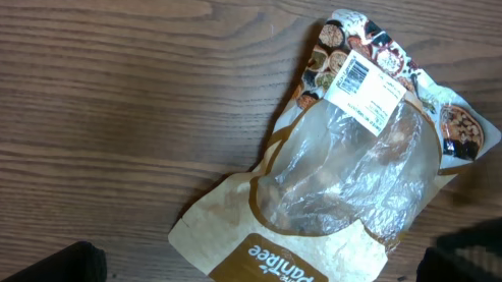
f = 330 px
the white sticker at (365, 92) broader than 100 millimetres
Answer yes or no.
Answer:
no
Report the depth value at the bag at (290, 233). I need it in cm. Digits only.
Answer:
22.1
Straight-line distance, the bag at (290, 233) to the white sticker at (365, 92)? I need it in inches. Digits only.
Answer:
4.2
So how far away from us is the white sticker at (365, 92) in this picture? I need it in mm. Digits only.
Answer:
216
